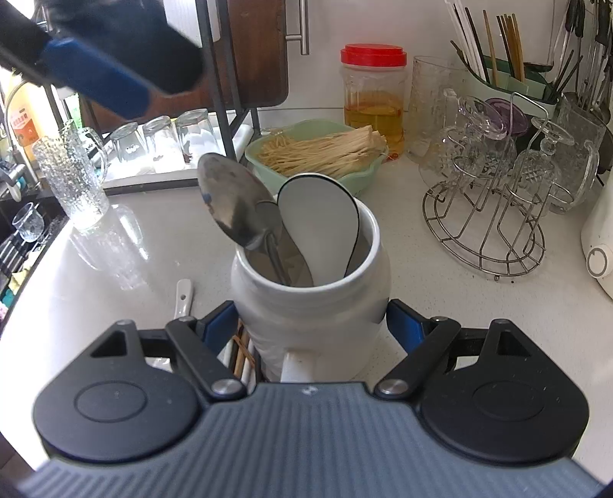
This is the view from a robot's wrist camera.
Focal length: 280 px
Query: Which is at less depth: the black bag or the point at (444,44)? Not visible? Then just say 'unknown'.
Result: unknown
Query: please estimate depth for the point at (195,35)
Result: 0.240 meters.
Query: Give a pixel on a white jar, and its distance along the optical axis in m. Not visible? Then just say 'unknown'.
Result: (310,307), 0.104 meters
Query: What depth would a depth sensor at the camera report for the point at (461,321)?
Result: 0.219 meters.
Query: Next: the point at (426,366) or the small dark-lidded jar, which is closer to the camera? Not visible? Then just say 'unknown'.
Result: unknown
